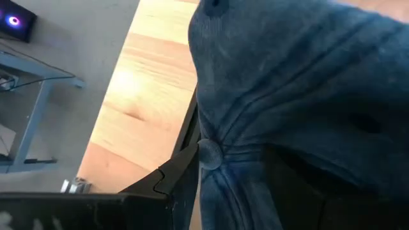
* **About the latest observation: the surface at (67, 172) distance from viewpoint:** 119.1 cm
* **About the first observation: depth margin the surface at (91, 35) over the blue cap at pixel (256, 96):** 122.0 cm
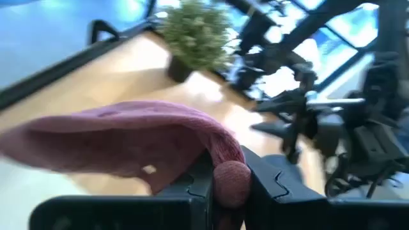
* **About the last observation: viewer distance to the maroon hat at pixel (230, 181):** 7.3 cm
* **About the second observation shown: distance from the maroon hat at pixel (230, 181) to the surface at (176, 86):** 52.7 cm
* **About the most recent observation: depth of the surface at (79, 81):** 43.2 cm
